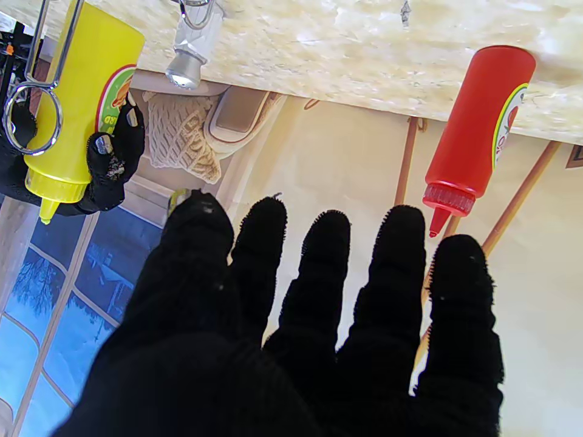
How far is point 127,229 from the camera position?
2.119ft

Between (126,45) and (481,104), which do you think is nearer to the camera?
(126,45)

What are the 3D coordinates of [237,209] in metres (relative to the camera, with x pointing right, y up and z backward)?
(-0.097, 0.016, -0.590)

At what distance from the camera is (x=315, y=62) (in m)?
0.408

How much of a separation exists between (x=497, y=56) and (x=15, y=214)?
1.035 m

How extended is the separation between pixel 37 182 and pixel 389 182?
43.8 centimetres

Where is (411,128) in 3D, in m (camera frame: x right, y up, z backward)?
(0.177, 0.133, -0.508)

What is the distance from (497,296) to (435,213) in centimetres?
22.1

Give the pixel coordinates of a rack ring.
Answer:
(32, 119)

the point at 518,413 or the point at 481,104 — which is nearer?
the point at 481,104

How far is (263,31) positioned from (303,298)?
13.67 inches

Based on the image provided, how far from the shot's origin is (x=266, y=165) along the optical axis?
0.589m

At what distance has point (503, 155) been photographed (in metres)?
0.457

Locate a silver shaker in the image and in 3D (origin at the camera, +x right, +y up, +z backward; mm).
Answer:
(192, 46), at (-102, 176, -336)

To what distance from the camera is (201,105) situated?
667 mm

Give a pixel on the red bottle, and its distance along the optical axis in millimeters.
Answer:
[472, 133], 274 millimeters

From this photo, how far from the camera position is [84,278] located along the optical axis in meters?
0.666

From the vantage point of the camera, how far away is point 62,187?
0.738ft

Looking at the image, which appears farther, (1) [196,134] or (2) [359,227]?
(1) [196,134]

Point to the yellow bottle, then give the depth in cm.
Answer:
[79,102], 21.1 cm

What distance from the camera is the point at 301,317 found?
0.119 meters
